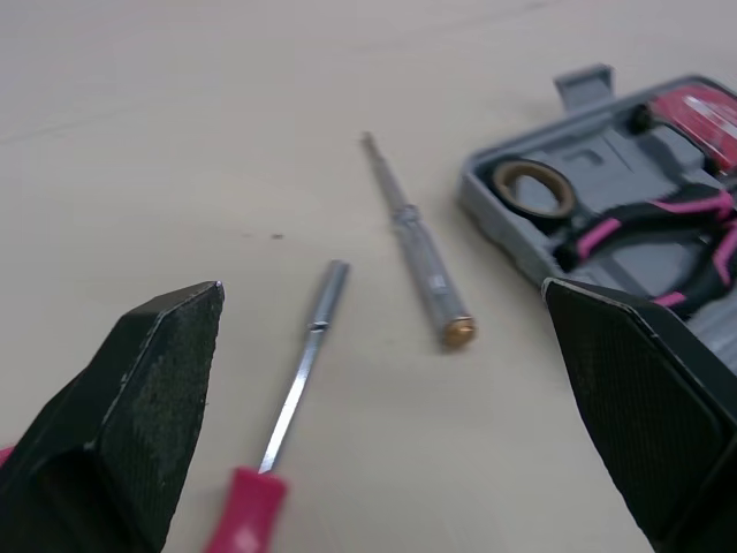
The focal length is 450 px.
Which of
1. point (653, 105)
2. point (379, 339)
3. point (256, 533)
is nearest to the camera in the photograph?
point (256, 533)

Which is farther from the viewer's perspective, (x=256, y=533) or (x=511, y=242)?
(x=511, y=242)

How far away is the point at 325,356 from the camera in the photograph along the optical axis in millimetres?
180

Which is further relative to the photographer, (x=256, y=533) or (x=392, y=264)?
(x=392, y=264)

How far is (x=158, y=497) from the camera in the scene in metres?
0.066

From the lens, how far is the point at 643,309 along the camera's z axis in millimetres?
71

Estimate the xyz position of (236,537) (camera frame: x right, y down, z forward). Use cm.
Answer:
(-3.9, 7.8, 13.3)

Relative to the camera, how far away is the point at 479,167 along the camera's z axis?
9.20 inches

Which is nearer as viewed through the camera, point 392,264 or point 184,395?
point 184,395

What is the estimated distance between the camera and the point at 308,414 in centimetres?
16.5

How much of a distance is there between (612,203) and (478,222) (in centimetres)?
6.8

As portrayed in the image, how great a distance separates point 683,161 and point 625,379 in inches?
9.17

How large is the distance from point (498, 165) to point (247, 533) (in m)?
0.197

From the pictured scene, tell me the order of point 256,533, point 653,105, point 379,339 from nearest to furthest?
point 256,533 < point 379,339 < point 653,105

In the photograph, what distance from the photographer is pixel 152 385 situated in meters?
0.065

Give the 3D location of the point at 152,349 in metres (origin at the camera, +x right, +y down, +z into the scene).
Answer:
(-0.032, 0.011, 0.066)

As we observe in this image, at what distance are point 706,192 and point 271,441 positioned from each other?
0.770 ft

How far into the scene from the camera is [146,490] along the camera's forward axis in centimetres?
6.3

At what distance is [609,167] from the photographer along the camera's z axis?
0.240 m

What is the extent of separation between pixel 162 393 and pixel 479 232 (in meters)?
0.180

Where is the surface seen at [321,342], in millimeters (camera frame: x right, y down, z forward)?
(-19, 27, 184)

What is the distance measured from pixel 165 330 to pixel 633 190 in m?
0.239

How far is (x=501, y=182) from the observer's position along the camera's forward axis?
22.3cm
